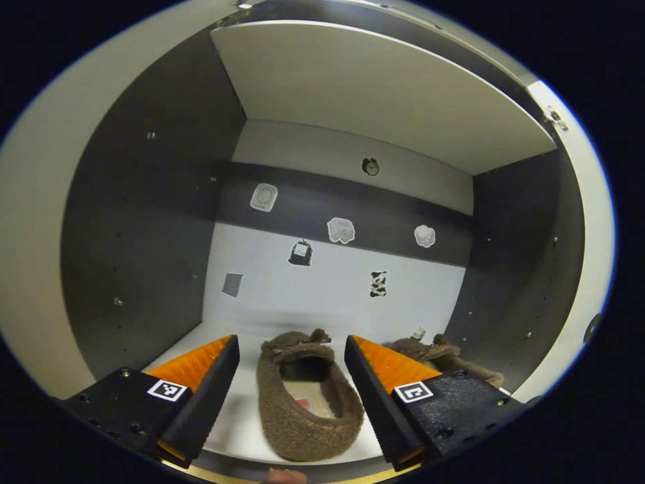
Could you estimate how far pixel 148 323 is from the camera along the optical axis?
148mm

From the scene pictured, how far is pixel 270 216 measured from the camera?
1.032 feet

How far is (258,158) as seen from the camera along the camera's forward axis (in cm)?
30.5

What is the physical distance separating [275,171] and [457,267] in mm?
380

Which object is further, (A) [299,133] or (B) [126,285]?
(A) [299,133]

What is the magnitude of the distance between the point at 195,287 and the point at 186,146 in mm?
222

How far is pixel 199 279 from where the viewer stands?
278mm

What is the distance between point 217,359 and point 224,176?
286mm

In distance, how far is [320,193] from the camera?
0.320 metres

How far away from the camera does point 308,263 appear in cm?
32.5

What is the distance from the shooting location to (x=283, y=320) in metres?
0.330

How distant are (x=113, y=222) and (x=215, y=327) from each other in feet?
0.956

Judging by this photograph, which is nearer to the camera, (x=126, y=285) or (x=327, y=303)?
(x=126, y=285)

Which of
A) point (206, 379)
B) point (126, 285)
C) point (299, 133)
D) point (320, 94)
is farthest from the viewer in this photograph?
point (299, 133)

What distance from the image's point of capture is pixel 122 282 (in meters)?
0.111

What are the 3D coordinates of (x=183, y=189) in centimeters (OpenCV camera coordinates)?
(-14.3, -6.5, 18.4)

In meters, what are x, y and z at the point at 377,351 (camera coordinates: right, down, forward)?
(0.038, 0.079, 0.119)

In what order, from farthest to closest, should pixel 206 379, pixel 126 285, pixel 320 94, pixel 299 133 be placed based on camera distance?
pixel 299 133 > pixel 320 94 > pixel 126 285 > pixel 206 379

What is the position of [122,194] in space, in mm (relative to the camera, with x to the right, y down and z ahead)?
(-136, -39, 96)

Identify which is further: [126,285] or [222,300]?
[222,300]

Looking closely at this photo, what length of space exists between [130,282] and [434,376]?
221mm

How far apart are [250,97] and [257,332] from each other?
1.433 feet

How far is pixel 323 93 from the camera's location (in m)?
0.231
